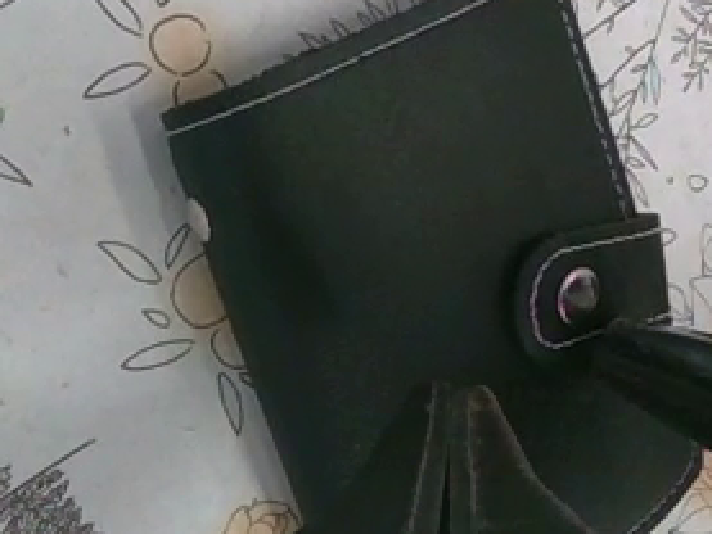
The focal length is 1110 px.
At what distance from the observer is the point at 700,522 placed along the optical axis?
0.23m

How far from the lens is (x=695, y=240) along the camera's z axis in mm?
229

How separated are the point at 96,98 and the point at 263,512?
0.07m

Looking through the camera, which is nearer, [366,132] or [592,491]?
[366,132]

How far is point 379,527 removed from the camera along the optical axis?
0.09 m

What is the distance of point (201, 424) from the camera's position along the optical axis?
0.17 m

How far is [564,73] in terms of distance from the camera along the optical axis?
183 millimetres

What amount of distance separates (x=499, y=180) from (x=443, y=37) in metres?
0.03

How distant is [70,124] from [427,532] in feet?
0.30

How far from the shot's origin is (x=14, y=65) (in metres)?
0.16

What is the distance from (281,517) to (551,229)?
0.06 m

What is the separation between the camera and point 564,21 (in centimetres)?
18.3

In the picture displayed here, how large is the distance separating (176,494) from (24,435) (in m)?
0.03

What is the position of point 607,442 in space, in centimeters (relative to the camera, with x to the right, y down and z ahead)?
(4.5, 3.1, 19.3)

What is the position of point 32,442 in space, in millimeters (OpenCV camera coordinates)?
(-45, 25, 159)

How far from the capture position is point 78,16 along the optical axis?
0.16 m

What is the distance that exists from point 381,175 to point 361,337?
0.03 m

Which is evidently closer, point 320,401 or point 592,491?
point 320,401

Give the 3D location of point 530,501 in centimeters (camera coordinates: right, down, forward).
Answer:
(1.6, 2.1, 9.7)

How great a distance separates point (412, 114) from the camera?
16.8 cm
